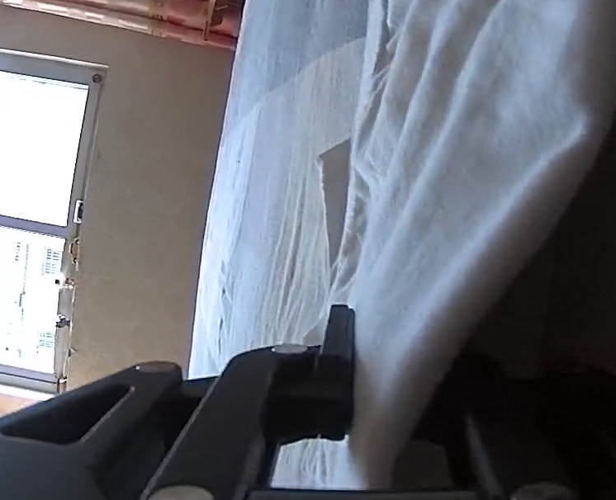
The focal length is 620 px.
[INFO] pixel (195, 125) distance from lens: 2399 millimeters
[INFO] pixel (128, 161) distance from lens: 2379 millimeters
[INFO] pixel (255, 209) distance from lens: 632 millimeters
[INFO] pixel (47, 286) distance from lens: 2463 millimeters
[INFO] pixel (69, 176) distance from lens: 2429 millimeters
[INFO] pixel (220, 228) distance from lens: 933 millimeters
